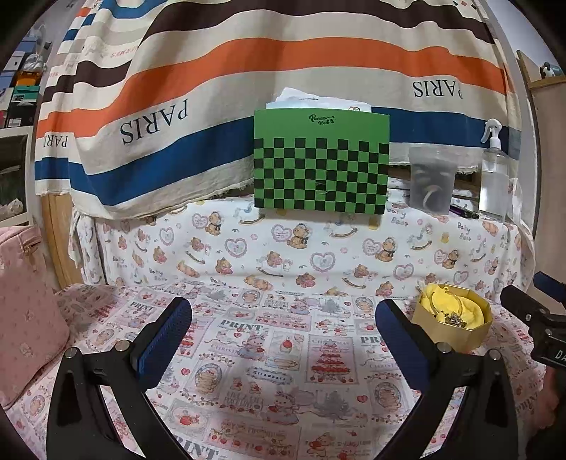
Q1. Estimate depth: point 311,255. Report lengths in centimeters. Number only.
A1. 31.1

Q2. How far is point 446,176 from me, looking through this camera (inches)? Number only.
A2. 10.2

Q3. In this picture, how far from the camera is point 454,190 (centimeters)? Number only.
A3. 34.6

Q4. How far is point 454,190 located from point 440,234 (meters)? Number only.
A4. 0.170

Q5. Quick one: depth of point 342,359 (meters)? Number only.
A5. 0.201

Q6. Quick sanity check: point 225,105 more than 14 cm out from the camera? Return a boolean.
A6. true

